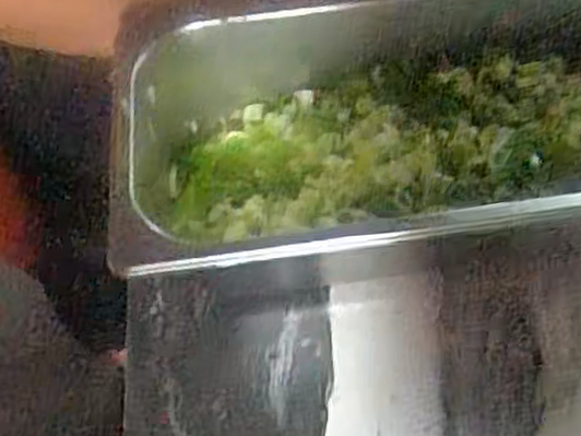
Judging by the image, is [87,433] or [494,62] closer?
[87,433]

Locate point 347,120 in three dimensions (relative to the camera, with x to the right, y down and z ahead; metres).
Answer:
(0.036, -0.060, 0.496)

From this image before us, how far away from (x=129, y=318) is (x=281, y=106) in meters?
0.158

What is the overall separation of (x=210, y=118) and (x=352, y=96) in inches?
3.81

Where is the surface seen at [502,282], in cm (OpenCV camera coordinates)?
(12.3, 3.7, 46.0)

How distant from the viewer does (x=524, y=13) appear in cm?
47.8

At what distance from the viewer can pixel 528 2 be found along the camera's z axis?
1.562 feet

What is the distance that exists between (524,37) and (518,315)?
0.168m

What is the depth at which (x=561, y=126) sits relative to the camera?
457mm

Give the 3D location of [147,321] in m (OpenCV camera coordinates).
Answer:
(-0.083, 0.061, 0.477)

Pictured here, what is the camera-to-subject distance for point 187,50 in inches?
19.51

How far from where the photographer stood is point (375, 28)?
1.610 feet

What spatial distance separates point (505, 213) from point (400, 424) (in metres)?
0.131

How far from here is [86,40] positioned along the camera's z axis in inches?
21.95

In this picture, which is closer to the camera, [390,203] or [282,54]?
[390,203]

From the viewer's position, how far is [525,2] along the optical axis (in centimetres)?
47.7

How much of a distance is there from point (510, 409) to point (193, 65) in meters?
0.279

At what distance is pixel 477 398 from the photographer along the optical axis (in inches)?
17.08

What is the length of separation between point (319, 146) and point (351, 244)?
0.376 feet

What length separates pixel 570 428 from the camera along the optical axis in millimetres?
415
